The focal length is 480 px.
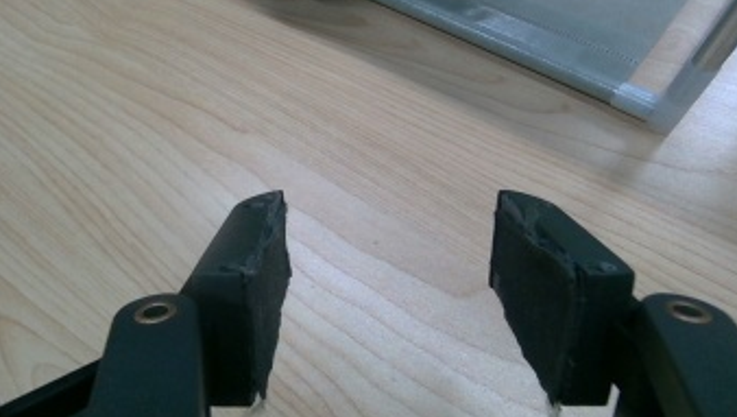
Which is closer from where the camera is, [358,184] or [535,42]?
[358,184]

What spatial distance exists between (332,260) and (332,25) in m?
0.145

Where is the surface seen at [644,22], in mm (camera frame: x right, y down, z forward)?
(139, -94, 242)

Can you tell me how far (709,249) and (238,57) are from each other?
0.236 meters

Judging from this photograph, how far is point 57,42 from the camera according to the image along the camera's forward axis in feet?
0.908

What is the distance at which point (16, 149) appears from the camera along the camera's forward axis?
0.770 feet

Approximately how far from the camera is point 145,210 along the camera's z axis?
0.689ft

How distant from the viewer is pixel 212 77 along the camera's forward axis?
0.251 m

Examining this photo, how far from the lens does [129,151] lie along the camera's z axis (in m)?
0.228

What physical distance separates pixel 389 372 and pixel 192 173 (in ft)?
0.415

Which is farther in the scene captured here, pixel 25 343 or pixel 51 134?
pixel 51 134

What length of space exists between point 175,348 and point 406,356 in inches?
4.79

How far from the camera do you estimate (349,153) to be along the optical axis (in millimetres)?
218

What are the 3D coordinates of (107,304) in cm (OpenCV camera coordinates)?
(-10.5, 3.9, 18.8)

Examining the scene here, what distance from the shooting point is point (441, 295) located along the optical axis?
18.1 cm

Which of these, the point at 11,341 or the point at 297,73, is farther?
the point at 297,73

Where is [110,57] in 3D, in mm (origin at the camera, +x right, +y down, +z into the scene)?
(-149, -87, 265)

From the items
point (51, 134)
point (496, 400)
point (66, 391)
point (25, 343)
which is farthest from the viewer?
point (51, 134)

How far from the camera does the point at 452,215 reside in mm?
198

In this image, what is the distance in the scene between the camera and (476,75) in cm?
23.8

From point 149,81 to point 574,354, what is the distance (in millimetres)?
250

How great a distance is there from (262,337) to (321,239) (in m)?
0.120

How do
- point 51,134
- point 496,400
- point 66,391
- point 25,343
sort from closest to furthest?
point 66,391
point 496,400
point 25,343
point 51,134
